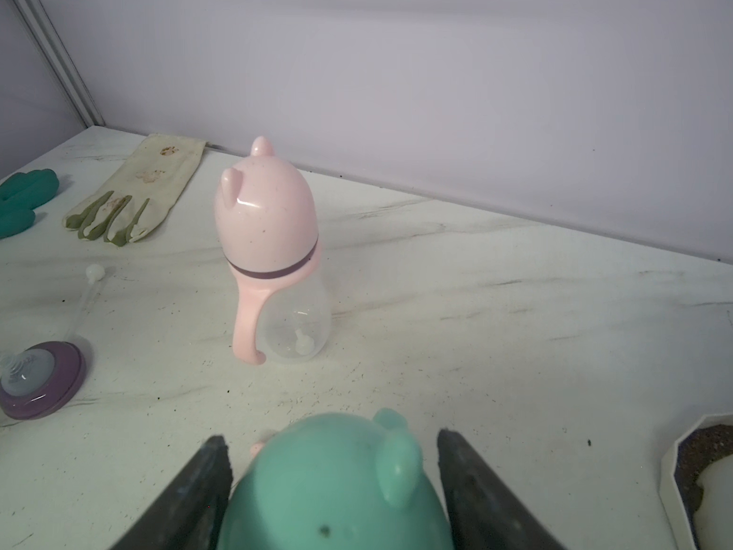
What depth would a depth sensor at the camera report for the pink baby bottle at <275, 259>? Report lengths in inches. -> 7.6
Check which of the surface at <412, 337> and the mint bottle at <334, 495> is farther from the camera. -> surface at <412, 337>
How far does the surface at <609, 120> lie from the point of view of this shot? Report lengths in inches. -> 15.0
